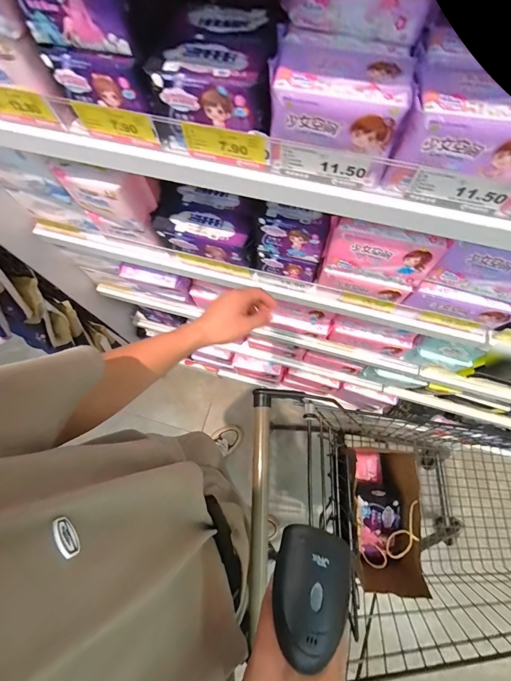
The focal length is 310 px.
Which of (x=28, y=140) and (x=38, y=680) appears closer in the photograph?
(x=38, y=680)

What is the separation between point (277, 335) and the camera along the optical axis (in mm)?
804

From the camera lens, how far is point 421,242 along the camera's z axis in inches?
15.29

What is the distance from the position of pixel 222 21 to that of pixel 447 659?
916 millimetres

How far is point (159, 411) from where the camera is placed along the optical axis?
1312 millimetres

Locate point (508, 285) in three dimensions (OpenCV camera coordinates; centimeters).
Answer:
(34.1, -7.4, 41.3)

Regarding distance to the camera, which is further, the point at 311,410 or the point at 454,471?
the point at 454,471

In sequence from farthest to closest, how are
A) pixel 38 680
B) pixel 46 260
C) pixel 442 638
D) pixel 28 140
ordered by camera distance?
pixel 46 260
pixel 442 638
pixel 28 140
pixel 38 680

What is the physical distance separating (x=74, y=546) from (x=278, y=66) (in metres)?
0.39

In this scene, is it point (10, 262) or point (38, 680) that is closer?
point (38, 680)

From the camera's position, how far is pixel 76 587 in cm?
17.2

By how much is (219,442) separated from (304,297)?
2.886 feet

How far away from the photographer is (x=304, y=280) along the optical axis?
53.9 centimetres

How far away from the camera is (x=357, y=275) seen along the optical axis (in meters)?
0.48

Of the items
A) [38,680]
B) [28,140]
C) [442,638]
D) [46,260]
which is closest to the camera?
[38,680]

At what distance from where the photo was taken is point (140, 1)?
283mm

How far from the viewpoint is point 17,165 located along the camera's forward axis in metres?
0.46

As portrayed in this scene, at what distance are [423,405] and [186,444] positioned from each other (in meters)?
0.85

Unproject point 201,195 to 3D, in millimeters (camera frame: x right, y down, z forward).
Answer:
(-91, -247, 521)

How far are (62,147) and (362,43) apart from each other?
0.37 metres

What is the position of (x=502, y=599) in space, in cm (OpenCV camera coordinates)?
(52.3, 54.9, 65.1)

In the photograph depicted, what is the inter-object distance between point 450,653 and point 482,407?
59.9cm

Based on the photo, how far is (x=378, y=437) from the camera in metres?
0.94
